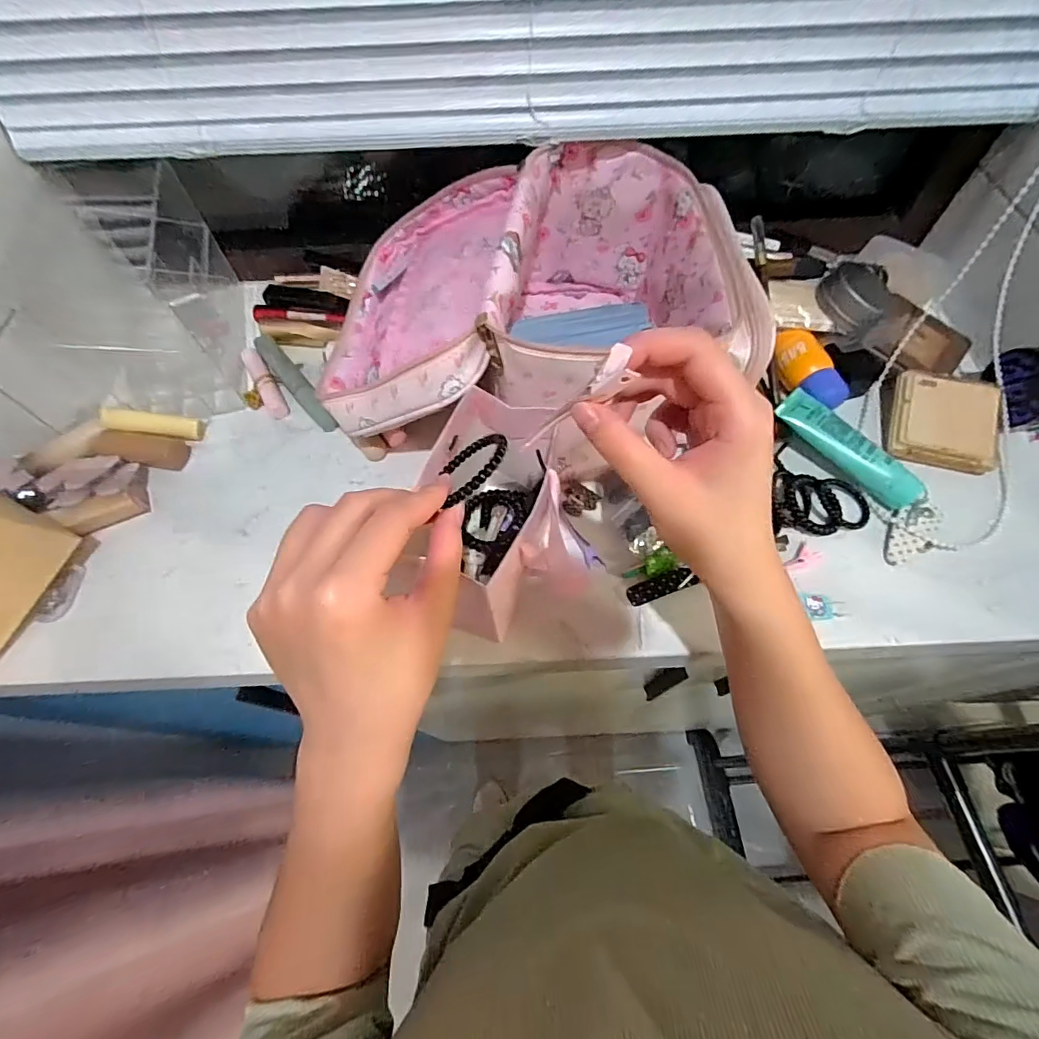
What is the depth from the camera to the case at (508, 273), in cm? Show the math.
Opposite edges: (317, 393), (773, 319)
True size across the line of sight ≈ 38.2 cm
Size in the image = √((773 − 317)² + (393 − 319)²) = 462 px
Focal length ≈ 480 px
Distance from the camera = focal length × true size ÷ size in the image = 480 × 38.2 ÷ 462 = 39.7 cm
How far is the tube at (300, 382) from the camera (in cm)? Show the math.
Opposite edges: (255, 337), (337, 429)
True size across the line of sight ≈ 11.3 cm
Size in the image = √((337 − 255)² + (429 − 337)²) = 123 px
Distance from the camera = focal length × true size ÷ size in the image = 480 × 11.3 ÷ 123 = 44.1 cm
